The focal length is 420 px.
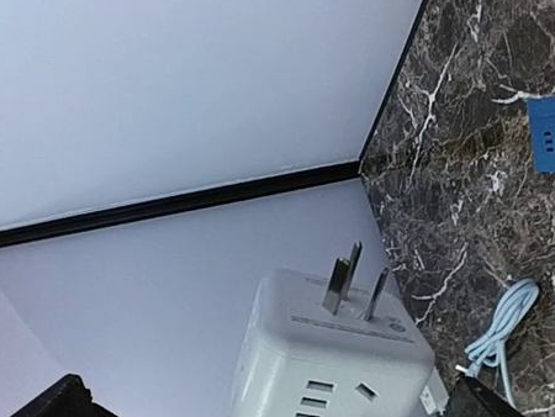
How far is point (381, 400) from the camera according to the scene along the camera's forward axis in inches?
4.59

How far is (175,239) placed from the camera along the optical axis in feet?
2.865

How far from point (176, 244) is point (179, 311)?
0.142 metres

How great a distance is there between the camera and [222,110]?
65.9cm

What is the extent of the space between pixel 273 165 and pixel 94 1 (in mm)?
522

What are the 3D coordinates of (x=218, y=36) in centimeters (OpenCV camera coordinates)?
(-7.6, -22.2, 51.3)

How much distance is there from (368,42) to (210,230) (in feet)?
1.647

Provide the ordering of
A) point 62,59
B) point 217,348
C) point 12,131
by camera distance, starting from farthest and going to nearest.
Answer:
1. point 217,348
2. point 12,131
3. point 62,59

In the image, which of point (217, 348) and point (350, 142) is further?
point (350, 142)

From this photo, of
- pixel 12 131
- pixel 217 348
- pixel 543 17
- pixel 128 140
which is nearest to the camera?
pixel 543 17

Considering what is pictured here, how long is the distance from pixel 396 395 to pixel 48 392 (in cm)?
9.6

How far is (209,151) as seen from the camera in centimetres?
75.8

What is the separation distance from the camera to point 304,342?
0.113 metres

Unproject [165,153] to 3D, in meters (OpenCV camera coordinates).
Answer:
(-0.200, -0.098, 0.735)

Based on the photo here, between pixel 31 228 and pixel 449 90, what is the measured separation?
34.26 inches

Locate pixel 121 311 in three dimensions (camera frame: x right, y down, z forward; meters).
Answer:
(-0.315, 0.211, 0.802)

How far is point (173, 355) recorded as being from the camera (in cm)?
77.3

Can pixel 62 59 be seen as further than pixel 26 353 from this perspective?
No

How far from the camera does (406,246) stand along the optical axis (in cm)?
72.3

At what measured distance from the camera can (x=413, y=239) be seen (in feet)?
2.270

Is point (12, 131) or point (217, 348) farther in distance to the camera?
point (217, 348)

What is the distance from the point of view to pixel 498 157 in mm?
428

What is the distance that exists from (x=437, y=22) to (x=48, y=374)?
3.018 feet
